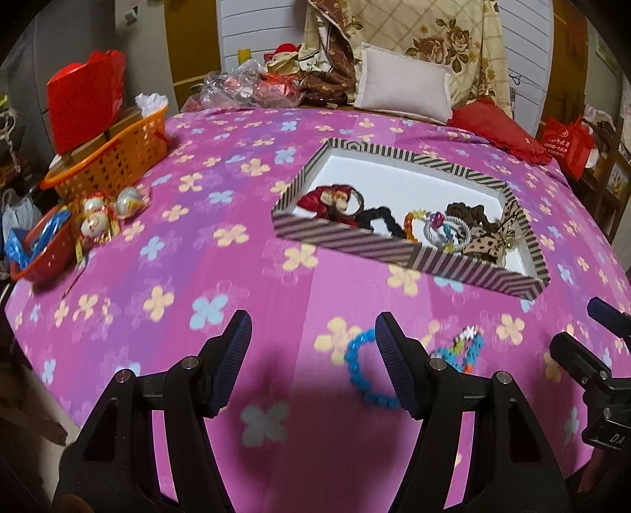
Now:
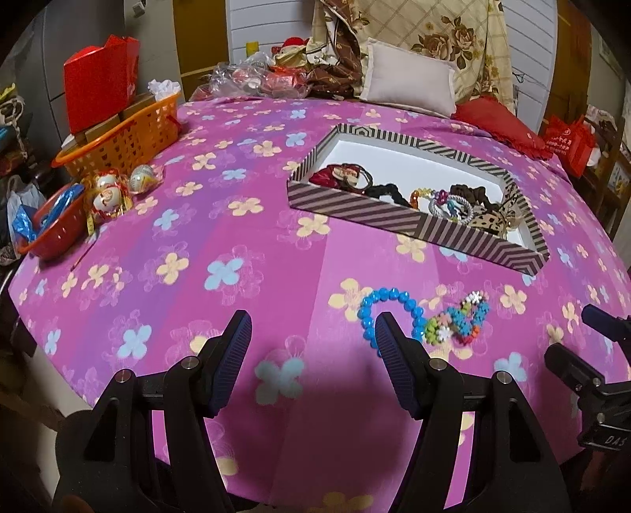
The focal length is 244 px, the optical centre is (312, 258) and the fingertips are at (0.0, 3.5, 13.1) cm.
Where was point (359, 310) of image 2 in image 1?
[346, 353]
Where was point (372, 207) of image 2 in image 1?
[362, 238]
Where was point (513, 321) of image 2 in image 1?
[509, 353]
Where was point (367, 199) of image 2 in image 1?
[357, 230]
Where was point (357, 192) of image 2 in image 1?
[346, 221]
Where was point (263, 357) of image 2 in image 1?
[248, 402]
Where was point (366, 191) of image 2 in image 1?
[356, 218]
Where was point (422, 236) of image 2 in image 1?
[415, 266]
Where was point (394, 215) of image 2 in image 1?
[386, 246]
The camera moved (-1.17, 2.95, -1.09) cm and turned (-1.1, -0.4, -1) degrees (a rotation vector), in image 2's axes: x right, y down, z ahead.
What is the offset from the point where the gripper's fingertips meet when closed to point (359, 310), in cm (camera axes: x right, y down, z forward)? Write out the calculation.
Same point in image 1: (346, 353)
Lens distortion: too large to triangulate
Estimated depth ≈ 19.1 cm
Right of the camera ≈ 3.9 cm
Down from the camera ≈ 4.2 cm
Offset = (right, down, depth) - fingertips = (3.9, 4.2, 19.1) - (0.0, 3.5, 13.1) = (3.9, 0.7, 6.0) cm
Between the fingers? no
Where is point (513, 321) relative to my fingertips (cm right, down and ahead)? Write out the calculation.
Same point in image 1: (509, 353)
Lens distortion: too large to triangulate
Estimated depth ≈ 17.7 cm
Right of the camera ≈ 20.4 cm
Down from the camera ≈ 6.3 cm
Offset = (right, down, depth) - fingertips = (20.4, 6.3, 17.7) - (0.0, 3.5, 13.1) = (20.4, 2.8, 4.6) cm
Between the fingers? no
